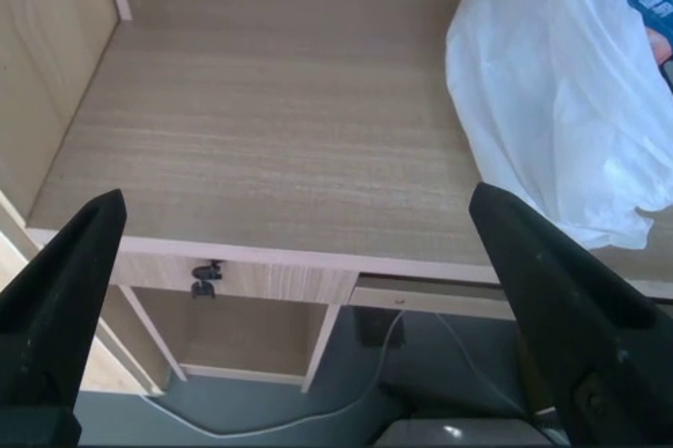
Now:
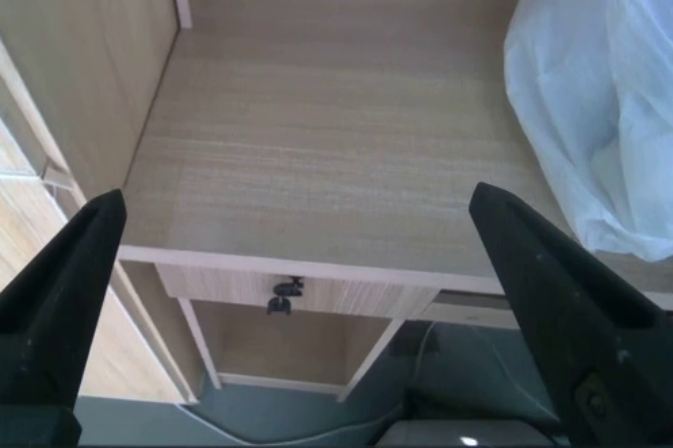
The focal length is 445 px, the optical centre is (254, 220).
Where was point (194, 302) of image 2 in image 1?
[135, 290]
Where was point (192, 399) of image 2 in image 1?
[157, 391]
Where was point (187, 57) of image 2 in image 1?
[124, 48]
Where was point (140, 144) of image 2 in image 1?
[68, 132]
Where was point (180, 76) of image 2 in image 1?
[116, 67]
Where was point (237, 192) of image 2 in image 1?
[158, 178]
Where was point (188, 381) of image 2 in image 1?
[149, 371]
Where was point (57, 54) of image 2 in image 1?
out of view
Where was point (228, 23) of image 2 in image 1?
[169, 15]
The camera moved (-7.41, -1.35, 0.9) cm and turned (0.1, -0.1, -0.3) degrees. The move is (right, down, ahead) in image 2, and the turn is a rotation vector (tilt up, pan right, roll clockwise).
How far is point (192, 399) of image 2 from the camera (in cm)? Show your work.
Same point in image 1: (157, 391)
Lens distortion: small
With the camera's turn undone = (157, 391) rotated by (-0.1, 0.1, 0.3) degrees = (157, 391)
Parallax in x = 157 − 192 = -35 px
Pixels from centre = 157 − 254 = -97 px
Depth = (focal length × move right − pixels from centre × move ahead) / parallax = (445 × (-7.41) − (-97) × 0.9) / (-35) = (-3297.45 − (-87.3)) / (-35) = -3210.15 / (-35) = 91.7 cm
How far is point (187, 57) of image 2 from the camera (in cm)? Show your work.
Same point in image 1: (124, 48)
Lens distortion: small
With the camera's turn undone = (124, 48) rotated by (-0.1, 0.1, 0.3) degrees = (126, 48)
Parallax in x = 126 − 187 = -61 px
Pixels from centre = 126 − 254 = -128 px
Depth = (focal length × move right − pixels from centre × move ahead) / parallax = (445 × (-7.41) − (-128) × 0.9) / (-61) = (-3297.45 − (-115.2)) / (-61) = -3182.25 / (-61) = 52.2 cm
